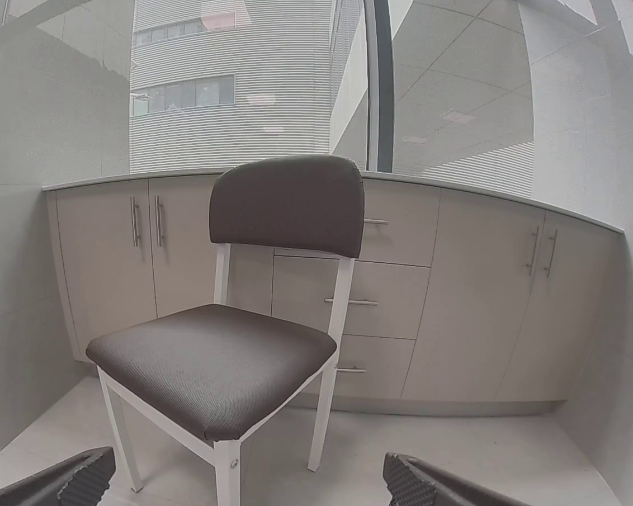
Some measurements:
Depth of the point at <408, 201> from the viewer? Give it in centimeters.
80.1
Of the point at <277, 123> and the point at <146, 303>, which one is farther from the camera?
point at <277, 123>
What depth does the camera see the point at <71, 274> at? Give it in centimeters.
76.7
